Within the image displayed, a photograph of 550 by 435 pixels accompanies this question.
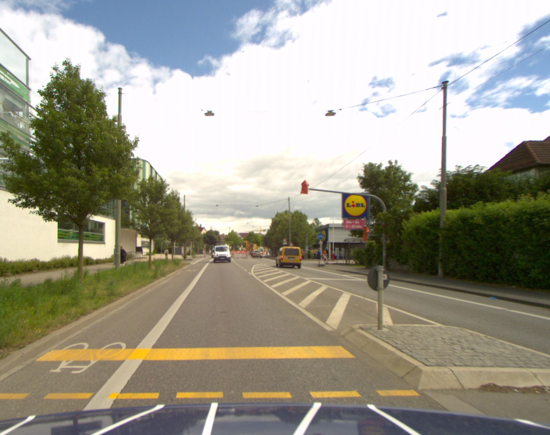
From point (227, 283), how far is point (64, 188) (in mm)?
7829

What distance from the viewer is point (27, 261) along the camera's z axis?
48.9ft

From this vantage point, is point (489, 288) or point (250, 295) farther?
point (489, 288)

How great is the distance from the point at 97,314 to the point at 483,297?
12.7m

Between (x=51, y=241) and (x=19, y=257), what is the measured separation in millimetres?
3368

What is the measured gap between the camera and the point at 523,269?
1354cm

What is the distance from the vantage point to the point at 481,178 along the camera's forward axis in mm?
21861

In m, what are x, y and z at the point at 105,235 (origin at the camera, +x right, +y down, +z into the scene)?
(-17.22, 1.69, 28.03)

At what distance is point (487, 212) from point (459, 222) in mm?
1157

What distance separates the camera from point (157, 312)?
25.0 feet

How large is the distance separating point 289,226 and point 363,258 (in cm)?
2515

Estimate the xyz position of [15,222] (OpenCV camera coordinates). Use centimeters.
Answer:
(-1461, 14, 1472)

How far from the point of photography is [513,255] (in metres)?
13.8

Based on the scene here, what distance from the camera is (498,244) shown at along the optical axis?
14441 millimetres

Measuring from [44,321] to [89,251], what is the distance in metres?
21.8

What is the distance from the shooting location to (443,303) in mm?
10231

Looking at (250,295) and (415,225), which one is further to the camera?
(415,225)

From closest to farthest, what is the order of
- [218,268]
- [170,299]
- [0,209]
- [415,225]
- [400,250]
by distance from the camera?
[170,299], [0,209], [415,225], [400,250], [218,268]

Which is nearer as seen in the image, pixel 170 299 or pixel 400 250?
pixel 170 299

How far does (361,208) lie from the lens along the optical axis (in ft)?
107

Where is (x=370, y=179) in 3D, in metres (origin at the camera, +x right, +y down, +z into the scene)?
(9.37, -3.75, 35.23)

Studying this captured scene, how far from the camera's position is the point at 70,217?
335 inches

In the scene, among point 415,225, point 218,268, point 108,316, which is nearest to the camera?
point 108,316
